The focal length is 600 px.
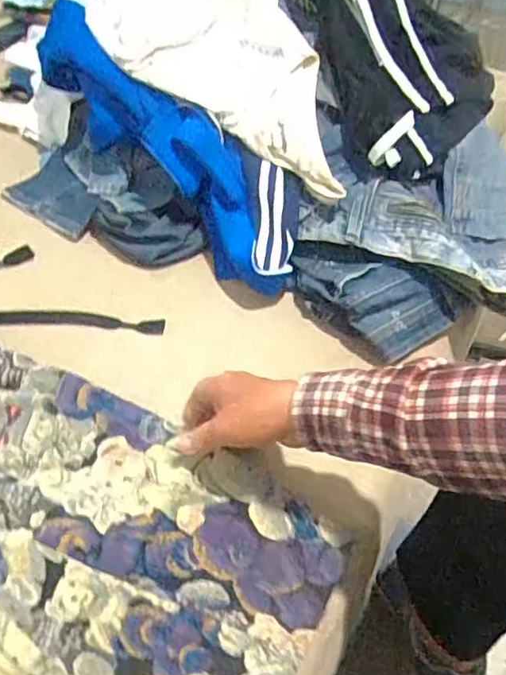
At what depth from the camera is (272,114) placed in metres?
0.717

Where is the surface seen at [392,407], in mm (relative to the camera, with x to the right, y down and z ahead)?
(101, 51, 427)

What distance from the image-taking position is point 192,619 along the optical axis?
48.4cm

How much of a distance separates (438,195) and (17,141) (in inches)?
24.94

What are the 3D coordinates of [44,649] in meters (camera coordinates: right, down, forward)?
(-0.165, 0.247, 0.462)

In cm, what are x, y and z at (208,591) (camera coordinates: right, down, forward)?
(-3.8, 21.5, 49.5)

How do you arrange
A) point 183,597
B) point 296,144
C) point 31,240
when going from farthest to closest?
point 31,240 > point 296,144 > point 183,597

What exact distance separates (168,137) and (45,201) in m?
0.224

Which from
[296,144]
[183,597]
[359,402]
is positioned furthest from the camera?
[296,144]

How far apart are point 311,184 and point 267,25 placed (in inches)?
7.26

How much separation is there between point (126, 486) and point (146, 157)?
43.7 centimetres

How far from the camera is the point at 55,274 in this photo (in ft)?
2.564

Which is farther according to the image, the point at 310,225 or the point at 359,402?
the point at 310,225

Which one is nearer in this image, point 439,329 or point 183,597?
point 183,597

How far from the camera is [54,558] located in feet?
1.601

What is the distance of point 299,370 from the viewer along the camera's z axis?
2.367 feet

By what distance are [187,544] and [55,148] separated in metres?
0.662

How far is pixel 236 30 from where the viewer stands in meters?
0.728

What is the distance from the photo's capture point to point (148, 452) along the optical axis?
0.569m

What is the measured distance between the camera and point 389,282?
2.282ft

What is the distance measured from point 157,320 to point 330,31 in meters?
0.411

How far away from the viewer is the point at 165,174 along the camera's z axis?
0.773m

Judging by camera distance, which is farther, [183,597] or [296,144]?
[296,144]
